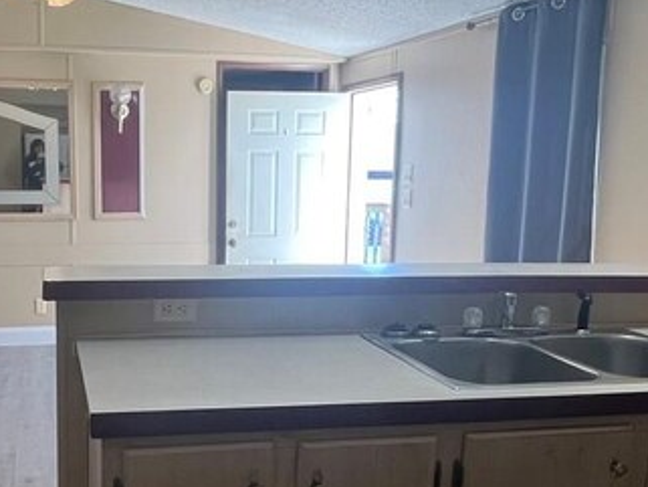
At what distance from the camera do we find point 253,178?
6.54 meters

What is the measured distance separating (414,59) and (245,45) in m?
1.55

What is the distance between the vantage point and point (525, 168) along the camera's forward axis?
445 centimetres

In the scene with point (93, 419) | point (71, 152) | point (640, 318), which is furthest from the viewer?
point (71, 152)

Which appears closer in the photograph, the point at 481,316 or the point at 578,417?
the point at 578,417

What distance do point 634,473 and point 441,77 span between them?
3.79 m

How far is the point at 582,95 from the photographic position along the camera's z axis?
408 centimetres

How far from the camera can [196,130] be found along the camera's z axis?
6.67 metres

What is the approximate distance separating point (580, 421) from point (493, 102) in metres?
3.06

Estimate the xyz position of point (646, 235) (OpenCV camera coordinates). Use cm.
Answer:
(139, -2, 384)

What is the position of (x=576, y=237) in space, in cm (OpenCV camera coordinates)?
(118, -2, 414)

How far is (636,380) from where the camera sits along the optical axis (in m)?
2.04

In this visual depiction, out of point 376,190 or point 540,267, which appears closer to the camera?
point 540,267

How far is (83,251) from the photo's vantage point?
6.44 metres

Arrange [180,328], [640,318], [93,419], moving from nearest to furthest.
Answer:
1. [93,419]
2. [180,328]
3. [640,318]

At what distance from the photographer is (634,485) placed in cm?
199

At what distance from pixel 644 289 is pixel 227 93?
435cm

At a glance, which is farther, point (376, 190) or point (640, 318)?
point (376, 190)

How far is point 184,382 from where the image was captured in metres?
1.82

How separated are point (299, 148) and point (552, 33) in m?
2.70

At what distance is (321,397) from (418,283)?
773 mm

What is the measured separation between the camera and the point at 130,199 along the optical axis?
652 cm

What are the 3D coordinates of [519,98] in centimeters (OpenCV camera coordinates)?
(98, -73, 452)
